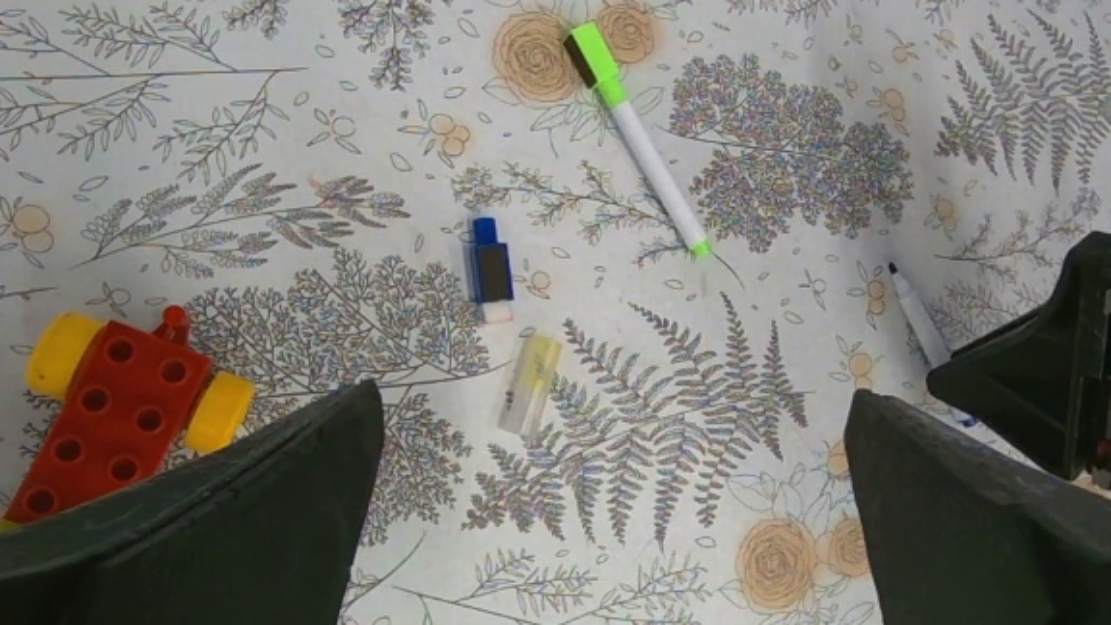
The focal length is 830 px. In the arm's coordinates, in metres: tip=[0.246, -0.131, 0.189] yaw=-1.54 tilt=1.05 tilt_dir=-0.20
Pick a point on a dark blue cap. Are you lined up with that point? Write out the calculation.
Dark blue cap: pixel (488, 265)
Spot straight below the gripper: (445, 418)
Error right in the picture ~ 0.013 m
Error up in the picture ~ 0.057 m
Picture right, in the arm's axes = (cos(yaw), sin(yaw)) = (cos(-1.54), sin(-1.54)) = (0.031, -1.000)
Picture up, in the arm's axes = (-sin(yaw), cos(yaw)) = (1.000, 0.031)
Move = error right * picture right + error up * picture up = 0.013 * (0.031, -1.000) + 0.057 * (1.000, 0.031) = (0.057, -0.011) m
Goal = tip + move = (0.246, -0.131) + (0.057, -0.011) = (0.303, -0.142) m
Distance to move = sqrt(0.057**2 + (-0.011)**2) = 0.058 m
Lined up (within 0.02 m)? 0.058 >= 0.02, so no
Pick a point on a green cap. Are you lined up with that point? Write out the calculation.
Green cap: pixel (596, 60)
Spot straight below the gripper: (445, 418)
Error right in the picture ~ 0.054 m
Error up in the picture ~ 0.144 m
Picture right, in the arm's axes = (cos(yaw), sin(yaw)) = (cos(-1.54), sin(-1.54)) = (0.031, -1.000)
Picture up, in the arm's axes = (-sin(yaw), cos(yaw)) = (1.000, 0.031)
Move = error right * picture right + error up * picture up = 0.054 * (0.031, -1.000) + 0.144 * (1.000, 0.031) = (0.146, -0.050) m
Goal = tip + move = (0.246, -0.131) + (0.146, -0.050) = (0.392, -0.181) m
Distance to move = sqrt(0.146**2 + (-0.050)**2) = 0.154 m
Lined up (within 0.02 m)? 0.154 >= 0.02, so no
